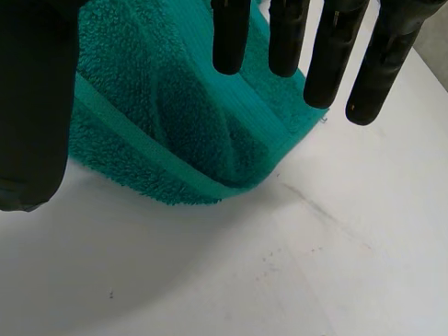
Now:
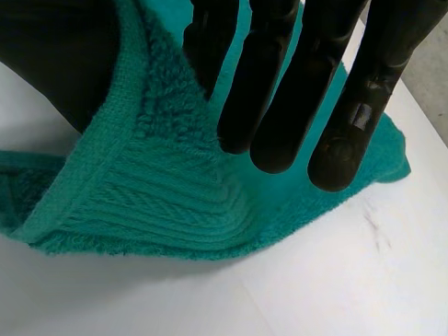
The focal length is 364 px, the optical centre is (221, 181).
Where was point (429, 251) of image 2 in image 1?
out of view
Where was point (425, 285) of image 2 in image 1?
out of view
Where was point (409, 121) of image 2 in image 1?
out of view
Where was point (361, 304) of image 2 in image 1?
out of view
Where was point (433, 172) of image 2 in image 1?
out of view
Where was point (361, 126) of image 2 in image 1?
moved
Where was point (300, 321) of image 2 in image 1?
out of view
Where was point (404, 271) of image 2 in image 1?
out of view
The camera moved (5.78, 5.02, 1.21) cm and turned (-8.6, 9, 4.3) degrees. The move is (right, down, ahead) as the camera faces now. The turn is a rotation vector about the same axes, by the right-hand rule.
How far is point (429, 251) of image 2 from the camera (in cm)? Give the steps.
In image 1: out of view, so can't triangulate
Depth ≈ 34.8 cm
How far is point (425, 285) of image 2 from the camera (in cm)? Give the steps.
In image 1: out of view, so can't triangulate
Depth ≈ 31.1 cm
